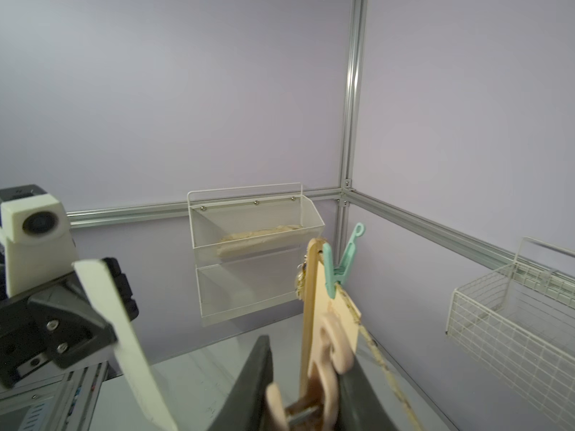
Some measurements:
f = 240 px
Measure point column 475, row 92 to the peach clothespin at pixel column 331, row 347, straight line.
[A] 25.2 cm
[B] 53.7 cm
[B]
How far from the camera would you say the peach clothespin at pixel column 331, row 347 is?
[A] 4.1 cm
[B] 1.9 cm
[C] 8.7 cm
[C]
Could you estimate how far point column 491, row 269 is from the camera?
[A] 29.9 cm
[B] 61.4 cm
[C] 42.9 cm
[C]
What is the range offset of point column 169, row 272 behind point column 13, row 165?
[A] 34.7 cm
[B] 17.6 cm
[B]
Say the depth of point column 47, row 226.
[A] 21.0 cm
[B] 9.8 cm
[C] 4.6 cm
[A]
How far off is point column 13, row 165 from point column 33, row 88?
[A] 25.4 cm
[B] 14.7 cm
[B]
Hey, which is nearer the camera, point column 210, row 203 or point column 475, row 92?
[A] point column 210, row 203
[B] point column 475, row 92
[B]
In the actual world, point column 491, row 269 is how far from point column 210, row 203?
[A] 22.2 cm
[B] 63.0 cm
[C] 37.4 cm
[B]
